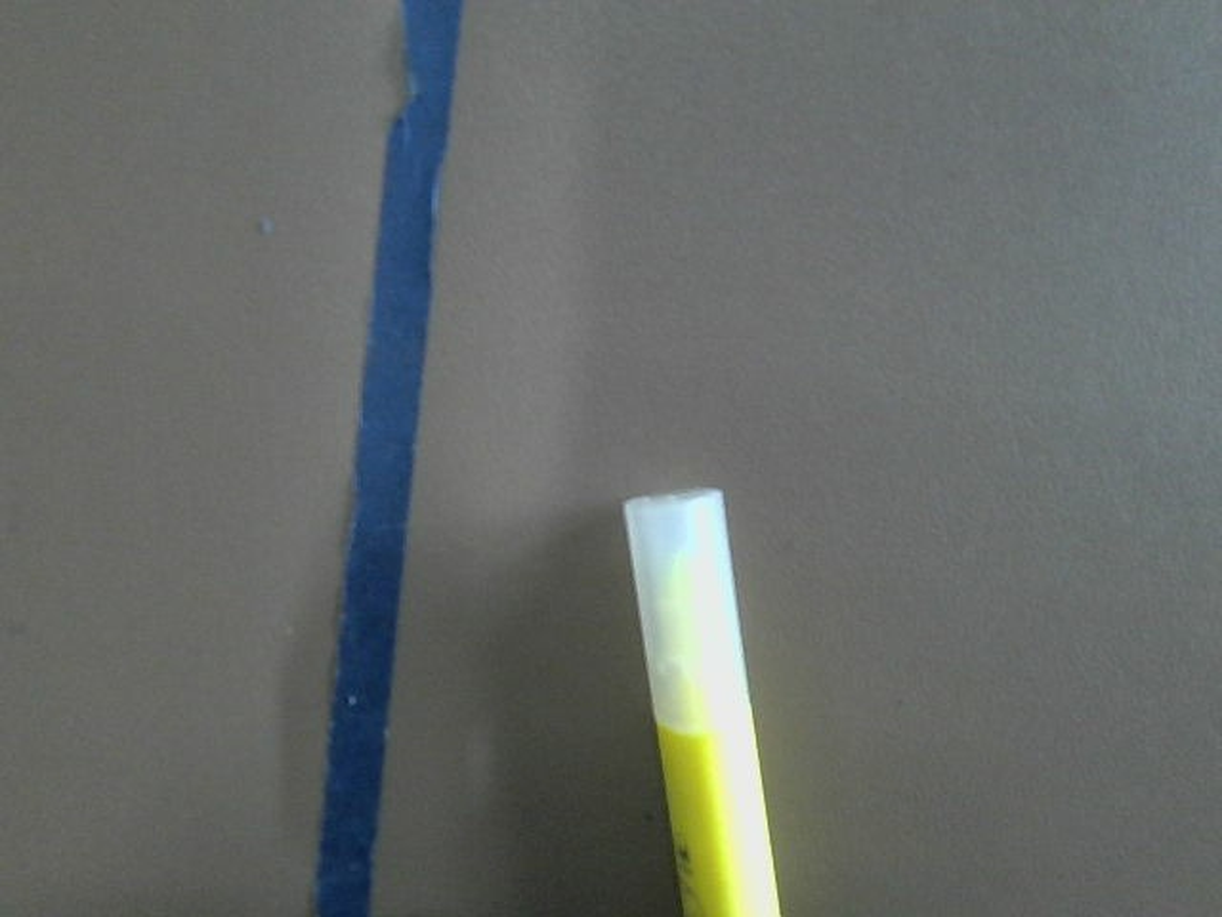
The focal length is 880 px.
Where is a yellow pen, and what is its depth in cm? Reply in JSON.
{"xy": [705, 765], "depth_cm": 13.4}
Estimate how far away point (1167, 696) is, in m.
0.144
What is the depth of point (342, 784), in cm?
15.2
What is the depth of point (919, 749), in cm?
14.6
